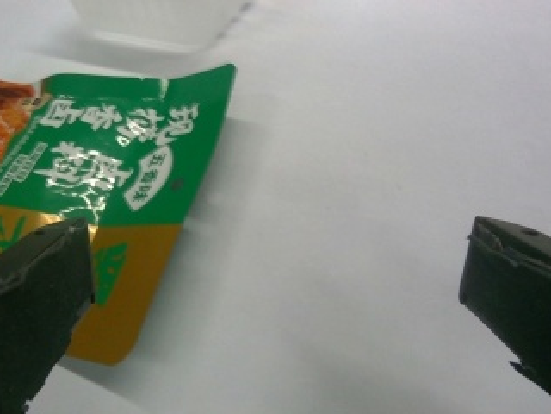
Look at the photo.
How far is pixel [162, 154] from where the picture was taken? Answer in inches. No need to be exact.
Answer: 8 in
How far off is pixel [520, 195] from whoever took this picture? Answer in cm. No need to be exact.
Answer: 20 cm
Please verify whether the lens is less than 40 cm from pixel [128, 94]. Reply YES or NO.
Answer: YES
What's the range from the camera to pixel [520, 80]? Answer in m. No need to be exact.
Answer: 0.25 m
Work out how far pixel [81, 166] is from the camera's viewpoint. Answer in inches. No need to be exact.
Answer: 8 in
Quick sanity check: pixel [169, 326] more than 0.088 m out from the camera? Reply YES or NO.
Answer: YES
